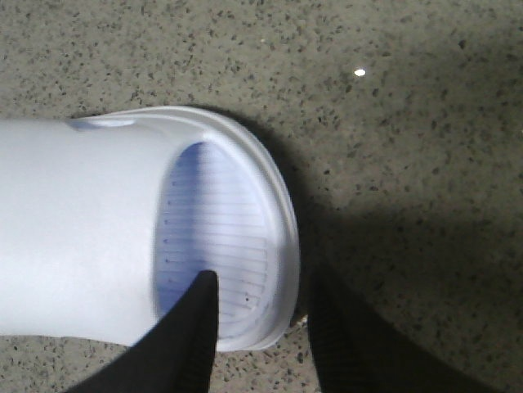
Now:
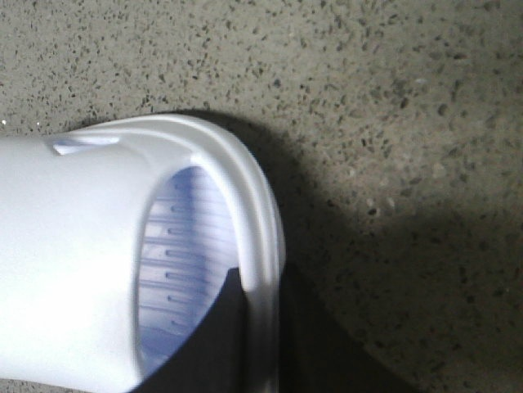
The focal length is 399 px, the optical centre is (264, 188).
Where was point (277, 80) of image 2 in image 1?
[251, 75]
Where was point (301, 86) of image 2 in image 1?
[271, 79]
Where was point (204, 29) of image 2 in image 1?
[190, 36]
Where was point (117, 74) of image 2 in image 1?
[108, 73]
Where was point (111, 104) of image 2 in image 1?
[101, 99]
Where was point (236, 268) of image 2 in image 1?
moved
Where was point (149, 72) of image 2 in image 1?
[139, 71]
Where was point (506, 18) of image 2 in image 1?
[416, 28]
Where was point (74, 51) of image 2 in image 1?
[67, 55]
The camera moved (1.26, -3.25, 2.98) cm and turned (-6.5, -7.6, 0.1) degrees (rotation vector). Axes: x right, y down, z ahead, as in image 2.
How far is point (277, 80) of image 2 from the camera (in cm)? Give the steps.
Same point in image 1: (251, 75)
Lens distortion: small
Without the rotation = (251, 75) rotated by (6.5, 7.6, -0.1) degrees = (304, 24)
Disparity in y = 24 - 80 = -56 px
Pixels from centre = 24 - 188 = -164 px
Depth = (focal length × move down - pixels from centre × move ahead) / disparity = (399 × (-3.25) - (-164) × 2.98) / (-56) = (-1296.75 - (-488.72)) / (-56) = -808.03 / (-56) = 14.4 cm
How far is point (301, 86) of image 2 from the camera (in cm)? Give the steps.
Same point in image 1: (271, 79)
Lens distortion: small
Without the rotation = (271, 79) rotated by (6.5, 7.6, -0.1) degrees = (326, 27)
Disparity in y = 27 - 86 = -59 px
Pixels from centre = 27 - 188 = -161 px
Depth = (focal length × move down - pixels from centre × move ahead) / disparity = (399 × (-3.25) - (-161) × 2.98) / (-59) = (-1296.75 - (-479.78)) / (-59) = -816.97 / (-59) = 13.8 cm
